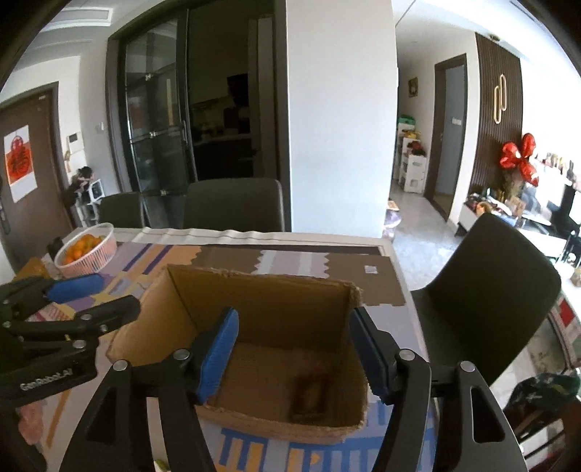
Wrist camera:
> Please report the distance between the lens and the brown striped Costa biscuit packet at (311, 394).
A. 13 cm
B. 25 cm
B. 25 cm
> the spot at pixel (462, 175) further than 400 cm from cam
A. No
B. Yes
A. No
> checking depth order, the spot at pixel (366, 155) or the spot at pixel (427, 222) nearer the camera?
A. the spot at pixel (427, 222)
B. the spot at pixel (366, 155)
B. the spot at pixel (366, 155)
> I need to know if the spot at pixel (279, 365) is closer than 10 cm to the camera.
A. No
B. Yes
A. No
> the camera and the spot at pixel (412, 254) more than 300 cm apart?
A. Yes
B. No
B. No
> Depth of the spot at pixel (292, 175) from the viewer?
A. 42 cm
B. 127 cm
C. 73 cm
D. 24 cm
B. 127 cm
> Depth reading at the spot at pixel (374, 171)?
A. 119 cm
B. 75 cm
A. 119 cm
